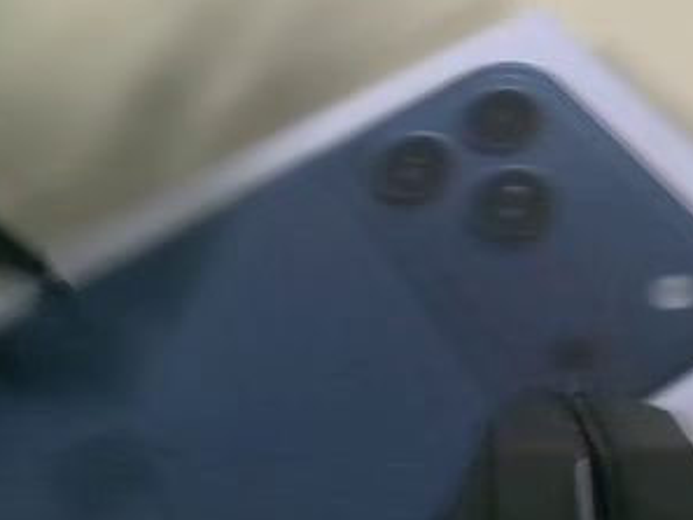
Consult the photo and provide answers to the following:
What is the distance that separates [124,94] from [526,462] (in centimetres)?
15.9

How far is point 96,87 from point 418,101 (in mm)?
83

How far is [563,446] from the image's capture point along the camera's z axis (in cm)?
7.4

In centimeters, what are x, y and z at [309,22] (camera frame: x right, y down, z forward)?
(-0.7, -5.1, 20.8)

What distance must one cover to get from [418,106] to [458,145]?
0.52 inches

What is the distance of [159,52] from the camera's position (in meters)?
0.213

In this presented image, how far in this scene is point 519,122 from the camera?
0.151m

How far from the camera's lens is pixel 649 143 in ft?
0.471

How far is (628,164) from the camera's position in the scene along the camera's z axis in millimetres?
141

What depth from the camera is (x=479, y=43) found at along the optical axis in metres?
0.178

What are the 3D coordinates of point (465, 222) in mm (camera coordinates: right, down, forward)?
(18, -6, 140)

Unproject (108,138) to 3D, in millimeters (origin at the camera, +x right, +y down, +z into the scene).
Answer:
(-49, -25, 205)

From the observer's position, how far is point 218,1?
8.52 inches

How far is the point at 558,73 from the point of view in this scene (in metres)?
0.161

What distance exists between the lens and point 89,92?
0.212 m
